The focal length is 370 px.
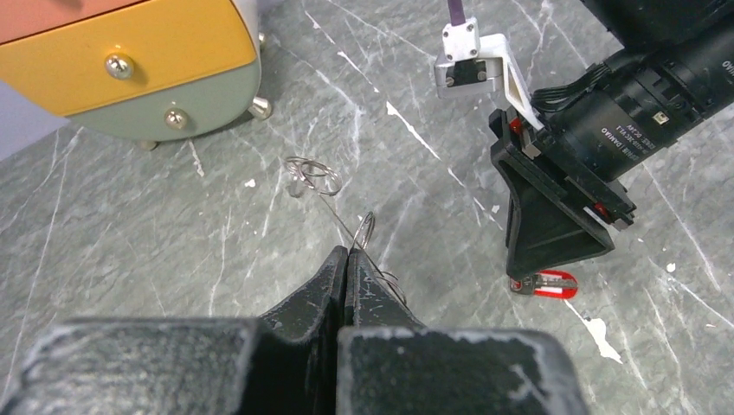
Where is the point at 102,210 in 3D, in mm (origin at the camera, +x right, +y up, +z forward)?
(-315, -1, 443)

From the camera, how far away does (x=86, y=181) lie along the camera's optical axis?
0.47 m

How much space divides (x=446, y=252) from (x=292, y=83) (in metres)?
0.29

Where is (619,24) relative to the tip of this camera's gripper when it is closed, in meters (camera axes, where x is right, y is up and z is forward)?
(0.126, 0.105, 0.026)

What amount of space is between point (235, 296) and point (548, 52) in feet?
1.40

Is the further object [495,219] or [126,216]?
[126,216]

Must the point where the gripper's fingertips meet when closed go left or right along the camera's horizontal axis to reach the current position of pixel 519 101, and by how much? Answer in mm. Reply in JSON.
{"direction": "right", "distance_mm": 96}

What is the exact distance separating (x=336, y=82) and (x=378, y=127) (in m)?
0.09

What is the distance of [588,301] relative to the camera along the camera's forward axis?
298 mm

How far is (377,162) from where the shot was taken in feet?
1.30

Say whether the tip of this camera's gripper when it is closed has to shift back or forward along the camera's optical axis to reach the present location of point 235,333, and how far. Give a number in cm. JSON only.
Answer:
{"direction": "back", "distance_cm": 11.6}

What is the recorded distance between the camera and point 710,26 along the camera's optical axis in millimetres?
173

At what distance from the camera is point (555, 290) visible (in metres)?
0.30

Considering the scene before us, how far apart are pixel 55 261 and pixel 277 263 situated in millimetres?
274

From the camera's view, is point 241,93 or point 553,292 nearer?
point 553,292

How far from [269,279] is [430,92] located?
0.881 feet

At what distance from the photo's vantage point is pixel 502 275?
32.0 cm

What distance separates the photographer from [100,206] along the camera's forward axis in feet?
1.46

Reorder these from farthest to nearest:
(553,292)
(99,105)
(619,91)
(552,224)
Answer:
(99,105), (553,292), (552,224), (619,91)

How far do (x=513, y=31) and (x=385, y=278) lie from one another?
33.2cm

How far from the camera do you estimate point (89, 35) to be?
311 millimetres

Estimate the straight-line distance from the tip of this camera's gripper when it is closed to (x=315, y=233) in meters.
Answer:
0.23

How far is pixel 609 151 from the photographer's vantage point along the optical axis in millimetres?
204

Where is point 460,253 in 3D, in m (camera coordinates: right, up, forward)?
(0.085, -0.039, 0.335)

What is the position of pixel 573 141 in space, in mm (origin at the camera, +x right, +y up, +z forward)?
(116, 38, 208)

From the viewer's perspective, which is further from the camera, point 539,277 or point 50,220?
point 50,220

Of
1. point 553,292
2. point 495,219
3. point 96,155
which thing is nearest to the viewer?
point 553,292
